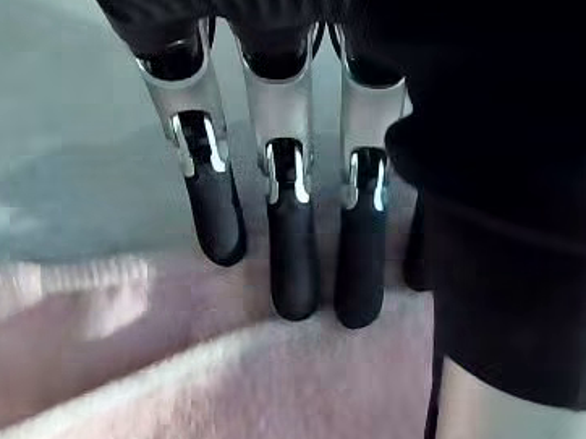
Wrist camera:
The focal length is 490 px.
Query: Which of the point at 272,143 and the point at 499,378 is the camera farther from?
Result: the point at 272,143
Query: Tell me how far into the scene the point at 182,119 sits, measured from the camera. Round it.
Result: about 13 cm
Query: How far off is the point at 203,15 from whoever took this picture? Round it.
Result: about 10 cm
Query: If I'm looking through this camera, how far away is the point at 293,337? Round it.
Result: about 15 cm
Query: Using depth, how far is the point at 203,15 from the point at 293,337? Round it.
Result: about 9 cm
